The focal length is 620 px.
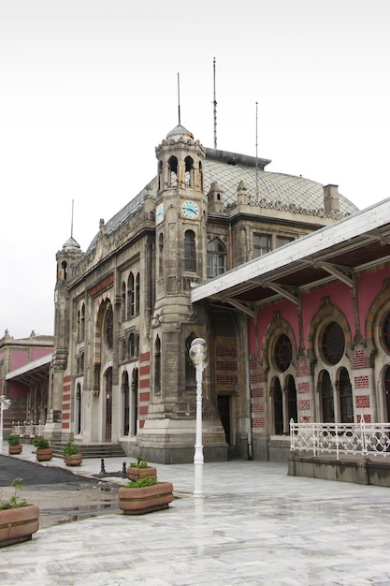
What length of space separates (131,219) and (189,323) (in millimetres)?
7872

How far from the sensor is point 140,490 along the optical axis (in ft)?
36.5

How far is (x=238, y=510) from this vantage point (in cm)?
1118

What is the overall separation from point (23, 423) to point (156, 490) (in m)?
50.1

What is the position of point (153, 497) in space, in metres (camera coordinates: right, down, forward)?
(-0.74, 3.69, 11.20)

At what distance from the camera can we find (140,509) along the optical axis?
10969mm

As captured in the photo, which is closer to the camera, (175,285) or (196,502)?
(196,502)

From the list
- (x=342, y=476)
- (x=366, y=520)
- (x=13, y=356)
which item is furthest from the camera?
(x=13, y=356)

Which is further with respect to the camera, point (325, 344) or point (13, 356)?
point (13, 356)

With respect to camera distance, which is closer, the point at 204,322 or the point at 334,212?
the point at 204,322

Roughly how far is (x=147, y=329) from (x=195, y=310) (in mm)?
3210

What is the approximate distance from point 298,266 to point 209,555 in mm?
12998

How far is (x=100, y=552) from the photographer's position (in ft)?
25.8

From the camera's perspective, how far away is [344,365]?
64.8ft

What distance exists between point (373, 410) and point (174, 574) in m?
12.9

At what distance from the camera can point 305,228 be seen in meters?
28.3

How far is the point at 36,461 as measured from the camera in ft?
90.7

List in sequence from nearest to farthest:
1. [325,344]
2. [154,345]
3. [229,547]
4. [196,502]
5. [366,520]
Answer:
[229,547], [366,520], [196,502], [325,344], [154,345]

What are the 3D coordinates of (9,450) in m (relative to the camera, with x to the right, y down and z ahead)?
(-9.76, 8.30, 32.69)

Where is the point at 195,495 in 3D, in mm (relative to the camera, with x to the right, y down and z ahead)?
(0, 4324, 13250)

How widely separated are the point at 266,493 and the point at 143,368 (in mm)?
13907

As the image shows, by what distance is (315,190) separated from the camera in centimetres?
3238

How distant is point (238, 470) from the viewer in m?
19.9
